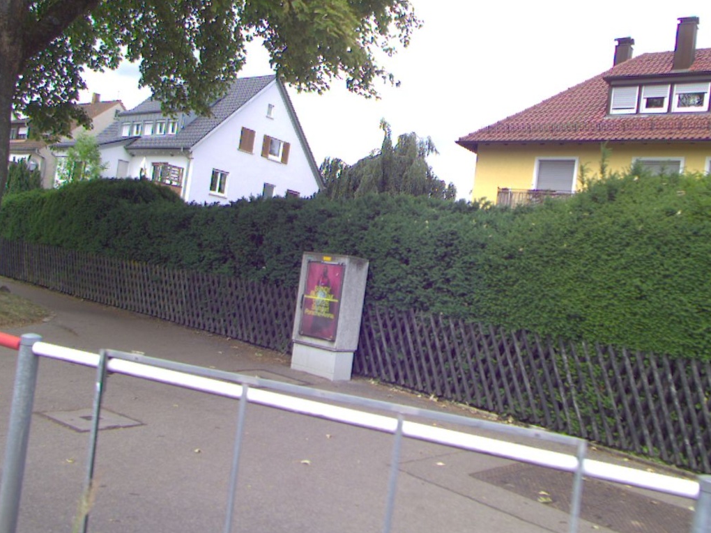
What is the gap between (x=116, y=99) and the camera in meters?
52.9

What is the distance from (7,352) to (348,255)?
4.10m

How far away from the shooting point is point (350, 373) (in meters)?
8.29

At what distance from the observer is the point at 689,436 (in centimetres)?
578

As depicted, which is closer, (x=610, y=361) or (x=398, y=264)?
(x=610, y=361)

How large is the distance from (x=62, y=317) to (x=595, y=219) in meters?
7.77

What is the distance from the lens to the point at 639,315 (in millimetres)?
6162

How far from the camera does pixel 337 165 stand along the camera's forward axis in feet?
156

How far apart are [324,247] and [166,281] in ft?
13.1

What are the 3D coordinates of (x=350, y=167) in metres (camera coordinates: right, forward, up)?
(-0.33, 47.83, 6.61)

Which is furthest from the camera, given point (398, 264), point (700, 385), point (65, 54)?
point (65, 54)

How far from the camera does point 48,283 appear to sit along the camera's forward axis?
1531cm

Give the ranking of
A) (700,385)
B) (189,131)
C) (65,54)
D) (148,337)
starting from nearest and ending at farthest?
1. (700,385)
2. (148,337)
3. (65,54)
4. (189,131)

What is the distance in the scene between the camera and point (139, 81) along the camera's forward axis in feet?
53.0

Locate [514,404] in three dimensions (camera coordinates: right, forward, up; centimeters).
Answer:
(162, 692, -135)

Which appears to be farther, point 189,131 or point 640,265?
point 189,131

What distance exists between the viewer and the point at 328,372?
26.8ft

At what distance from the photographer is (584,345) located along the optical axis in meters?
6.52

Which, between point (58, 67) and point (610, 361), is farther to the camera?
point (58, 67)

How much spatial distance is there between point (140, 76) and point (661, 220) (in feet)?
43.4

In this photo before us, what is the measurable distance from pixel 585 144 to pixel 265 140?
23167 mm

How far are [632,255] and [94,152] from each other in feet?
125

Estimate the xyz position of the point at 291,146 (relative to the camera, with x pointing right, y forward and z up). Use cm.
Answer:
(-392, 4297, 714)
